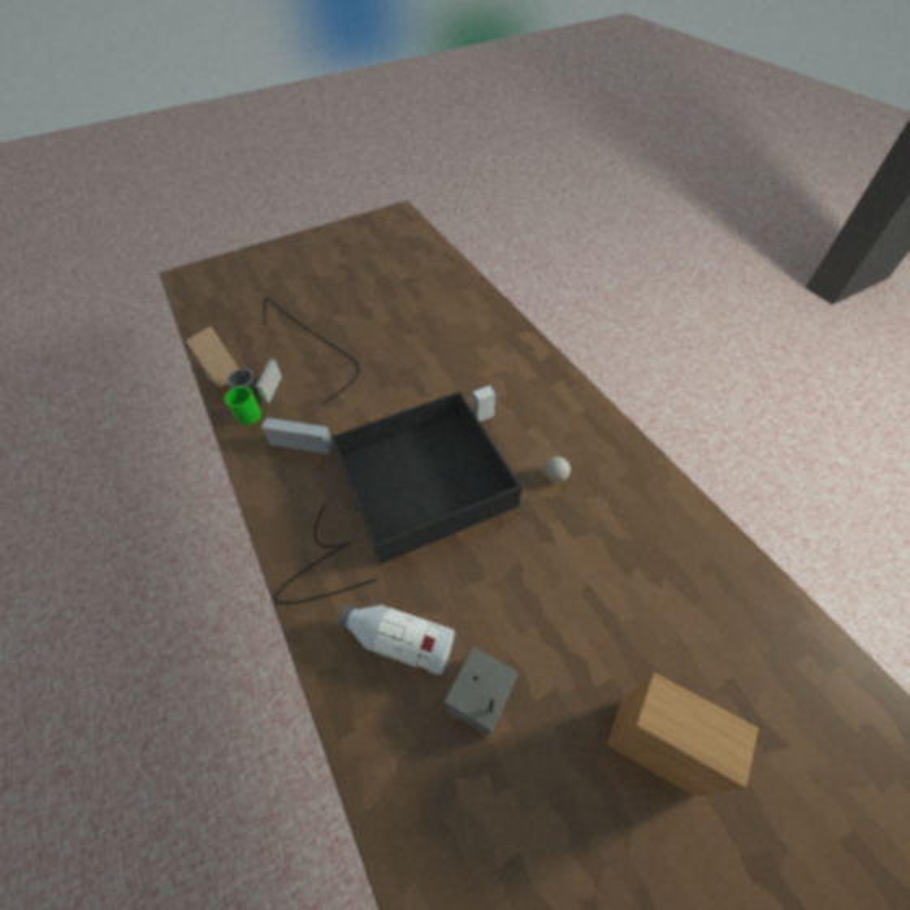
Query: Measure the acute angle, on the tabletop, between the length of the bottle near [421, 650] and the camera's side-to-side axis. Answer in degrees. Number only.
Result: 19
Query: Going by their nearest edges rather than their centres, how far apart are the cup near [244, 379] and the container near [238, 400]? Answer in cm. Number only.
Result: 1.3
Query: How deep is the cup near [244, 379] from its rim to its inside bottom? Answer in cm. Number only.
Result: 3.9
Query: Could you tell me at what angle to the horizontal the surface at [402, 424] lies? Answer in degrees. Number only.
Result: 89
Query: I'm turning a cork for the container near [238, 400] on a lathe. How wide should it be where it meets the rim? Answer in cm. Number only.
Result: 4.2
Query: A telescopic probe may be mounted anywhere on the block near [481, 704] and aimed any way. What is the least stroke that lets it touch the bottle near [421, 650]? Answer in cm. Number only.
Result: 2.4
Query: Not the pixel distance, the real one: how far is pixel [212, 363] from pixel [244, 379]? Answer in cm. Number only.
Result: 6.8
